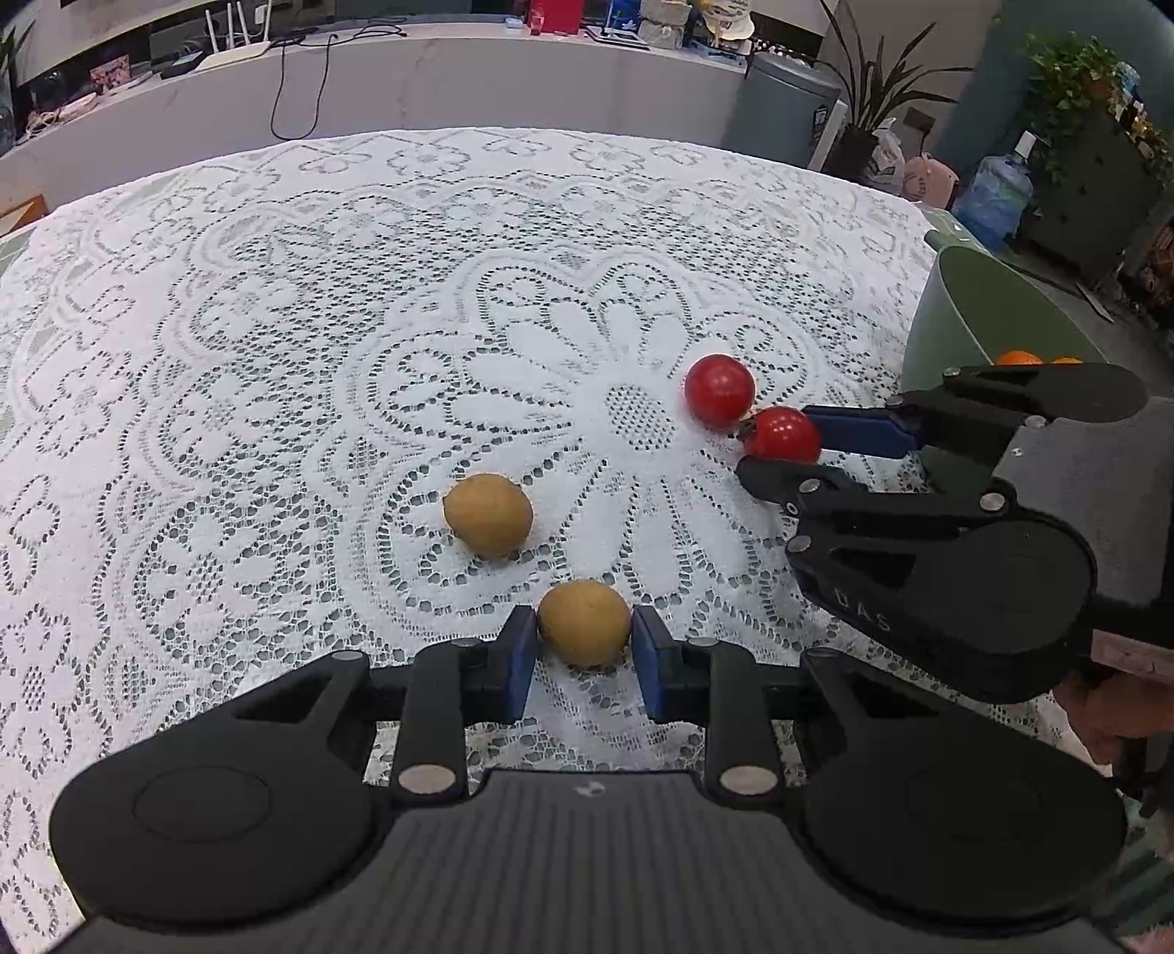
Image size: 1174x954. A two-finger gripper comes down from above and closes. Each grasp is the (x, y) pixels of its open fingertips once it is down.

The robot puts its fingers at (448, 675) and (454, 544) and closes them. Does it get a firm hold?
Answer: No

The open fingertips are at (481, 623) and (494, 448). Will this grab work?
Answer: Yes

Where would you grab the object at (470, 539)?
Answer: [[486, 591], [490, 471]]

